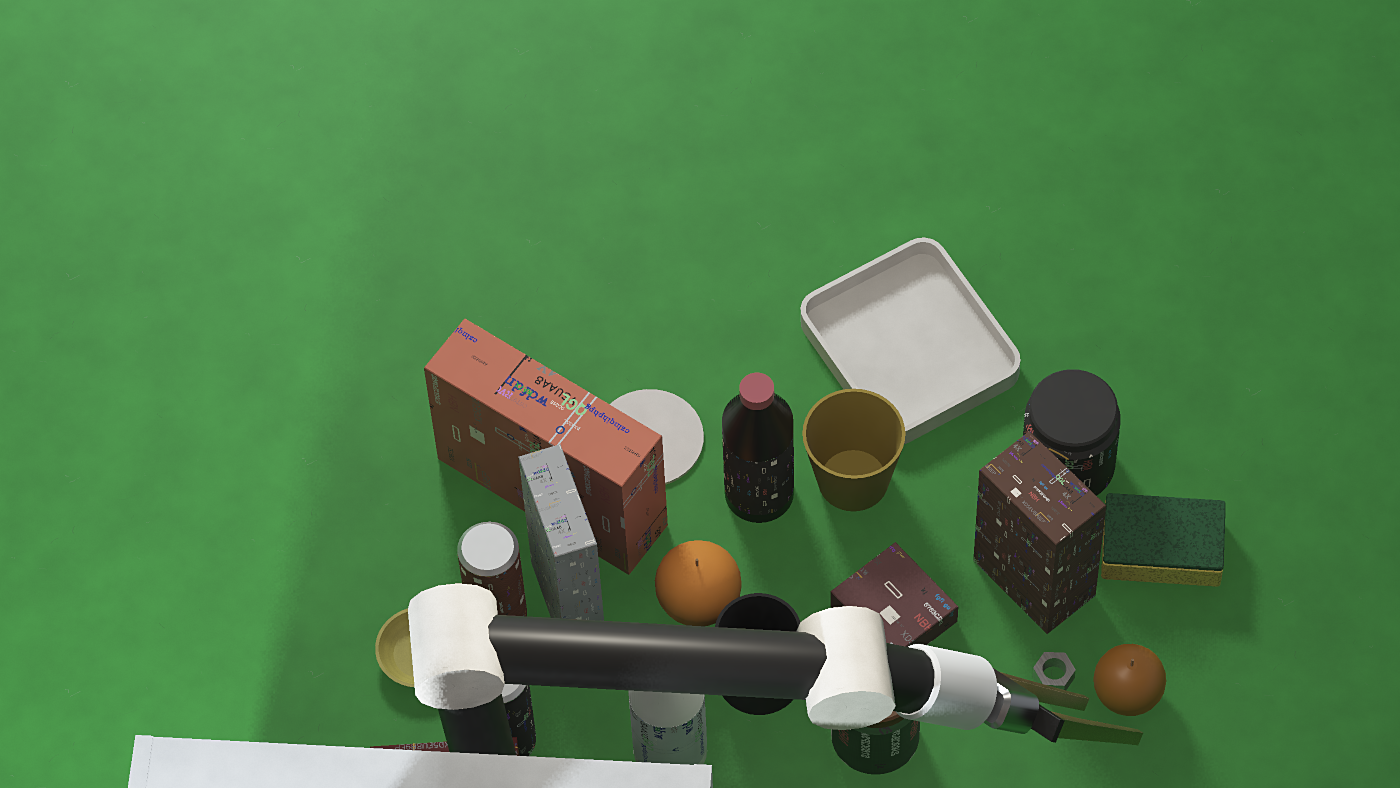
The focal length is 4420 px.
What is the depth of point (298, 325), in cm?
406.8
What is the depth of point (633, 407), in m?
4.013
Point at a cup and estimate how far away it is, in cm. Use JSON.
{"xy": [853, 446], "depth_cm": 398.1}
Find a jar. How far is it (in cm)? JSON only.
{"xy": [1077, 424], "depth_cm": 387.5}
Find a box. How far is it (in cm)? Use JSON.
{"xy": [537, 413], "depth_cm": 382.6}
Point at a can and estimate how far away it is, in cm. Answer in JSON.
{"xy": [494, 565], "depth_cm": 378.9}
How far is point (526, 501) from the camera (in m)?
3.816
